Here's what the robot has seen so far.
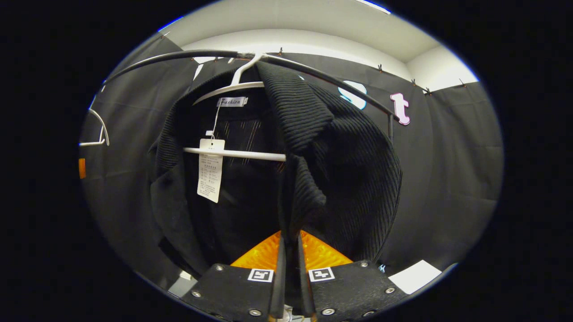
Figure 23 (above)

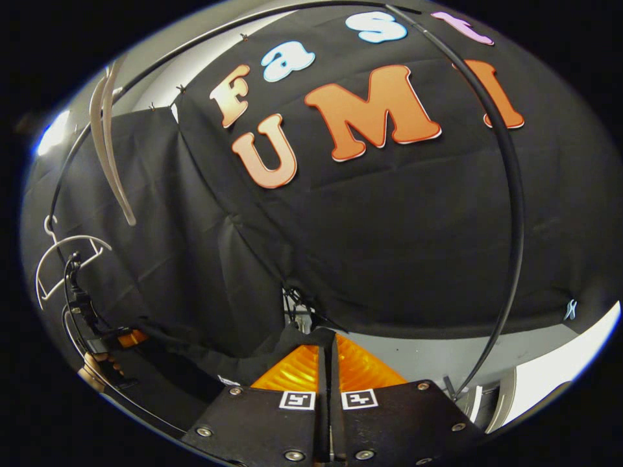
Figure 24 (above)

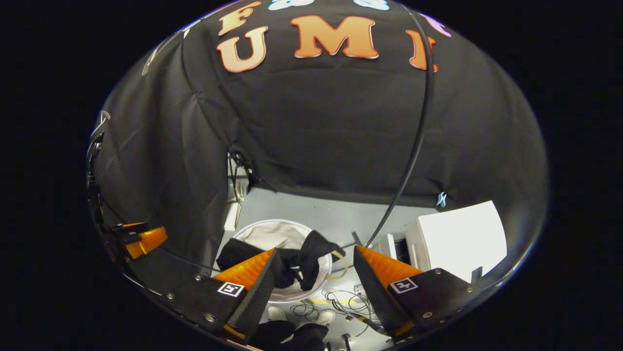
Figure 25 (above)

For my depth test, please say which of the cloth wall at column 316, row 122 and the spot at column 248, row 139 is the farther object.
The spot at column 248, row 139
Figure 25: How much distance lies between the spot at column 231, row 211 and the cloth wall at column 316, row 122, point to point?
Approx. 1.113 metres
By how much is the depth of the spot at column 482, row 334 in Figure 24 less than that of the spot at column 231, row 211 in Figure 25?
0.479 metres
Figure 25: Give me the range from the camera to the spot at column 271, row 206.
Approx. 1.325 metres
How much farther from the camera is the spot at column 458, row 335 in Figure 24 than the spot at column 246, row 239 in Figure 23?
0.690 metres
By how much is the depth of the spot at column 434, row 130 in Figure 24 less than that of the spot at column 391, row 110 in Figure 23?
0.263 metres
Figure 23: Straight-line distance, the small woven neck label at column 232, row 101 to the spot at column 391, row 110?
Approx. 1.049 metres
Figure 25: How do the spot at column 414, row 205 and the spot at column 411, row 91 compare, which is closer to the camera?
The spot at column 411, row 91
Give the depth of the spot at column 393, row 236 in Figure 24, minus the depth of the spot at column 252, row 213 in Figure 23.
0.594 metres
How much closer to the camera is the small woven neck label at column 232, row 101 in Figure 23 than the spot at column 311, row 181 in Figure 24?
0.632 metres
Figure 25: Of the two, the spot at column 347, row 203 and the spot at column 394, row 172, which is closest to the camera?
The spot at column 394, row 172
